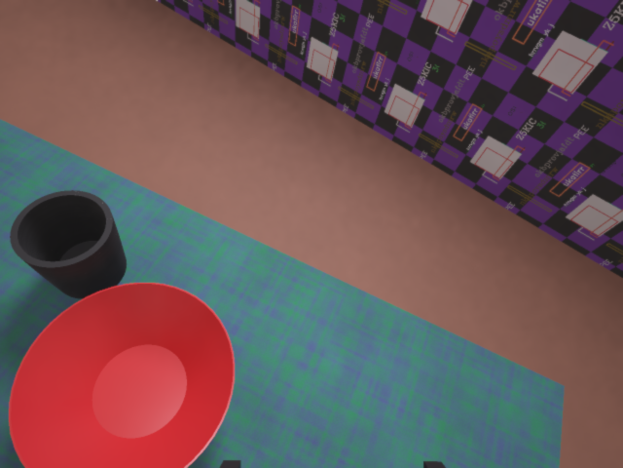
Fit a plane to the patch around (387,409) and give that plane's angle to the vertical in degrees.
90
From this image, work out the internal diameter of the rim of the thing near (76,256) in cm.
6
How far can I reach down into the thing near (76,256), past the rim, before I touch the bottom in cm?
6
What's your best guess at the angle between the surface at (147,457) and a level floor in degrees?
46
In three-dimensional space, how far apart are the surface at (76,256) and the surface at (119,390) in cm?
10
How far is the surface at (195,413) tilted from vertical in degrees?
44
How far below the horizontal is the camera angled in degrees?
57
